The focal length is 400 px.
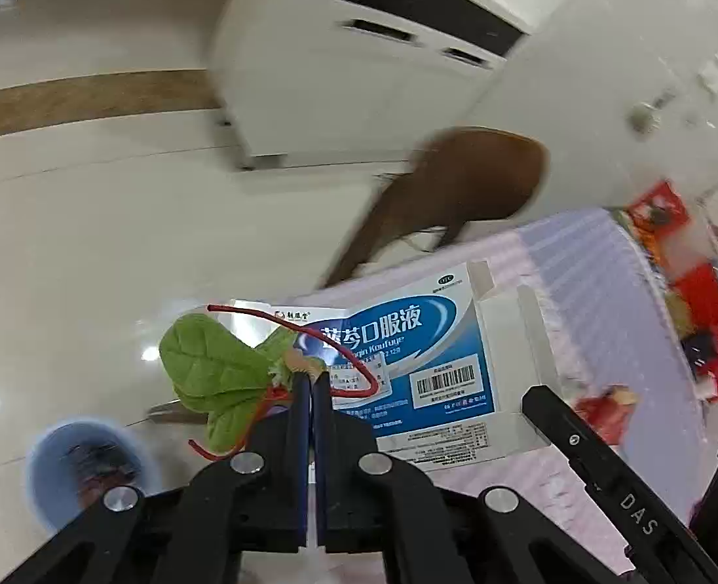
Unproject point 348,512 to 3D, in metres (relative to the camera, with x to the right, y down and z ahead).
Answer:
(-0.001, 0.044, 0.072)

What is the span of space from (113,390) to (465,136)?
893mm

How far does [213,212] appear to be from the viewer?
1.169 meters

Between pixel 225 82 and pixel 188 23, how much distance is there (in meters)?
0.690

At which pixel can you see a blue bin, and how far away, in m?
[88, 472], 0.623 m

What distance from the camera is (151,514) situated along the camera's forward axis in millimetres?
64

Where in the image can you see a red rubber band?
(354,360)

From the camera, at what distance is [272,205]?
1309 millimetres

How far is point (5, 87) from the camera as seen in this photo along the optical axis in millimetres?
899

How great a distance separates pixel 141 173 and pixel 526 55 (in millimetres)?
1475

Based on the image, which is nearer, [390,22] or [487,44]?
[390,22]

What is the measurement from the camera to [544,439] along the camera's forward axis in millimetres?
179

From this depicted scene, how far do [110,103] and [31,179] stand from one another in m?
0.435

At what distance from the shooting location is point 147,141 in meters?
1.145

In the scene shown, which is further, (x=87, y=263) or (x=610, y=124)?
(x=610, y=124)

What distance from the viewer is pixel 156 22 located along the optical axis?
144.4cm

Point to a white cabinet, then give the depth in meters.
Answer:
(361, 55), 1.033 meters

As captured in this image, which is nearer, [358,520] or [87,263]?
[358,520]

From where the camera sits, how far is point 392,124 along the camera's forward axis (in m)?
1.475

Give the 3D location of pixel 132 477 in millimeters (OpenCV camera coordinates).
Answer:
(-454, 390, 677)
